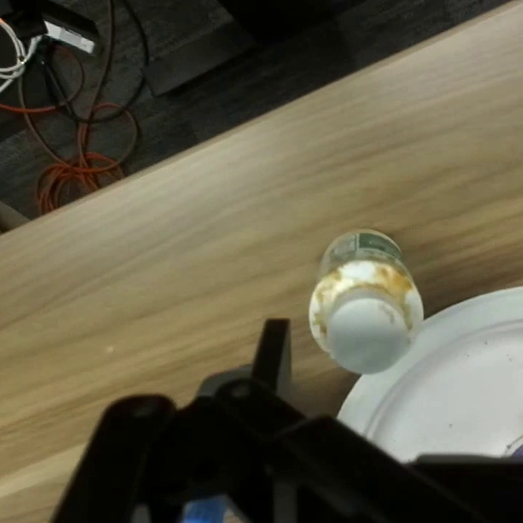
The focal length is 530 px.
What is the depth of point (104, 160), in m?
1.351
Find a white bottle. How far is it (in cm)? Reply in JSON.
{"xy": [365, 303], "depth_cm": 17.0}
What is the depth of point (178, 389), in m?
0.284
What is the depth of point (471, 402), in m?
0.279
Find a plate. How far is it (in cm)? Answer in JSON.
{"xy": [468, 393], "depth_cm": 27.8}
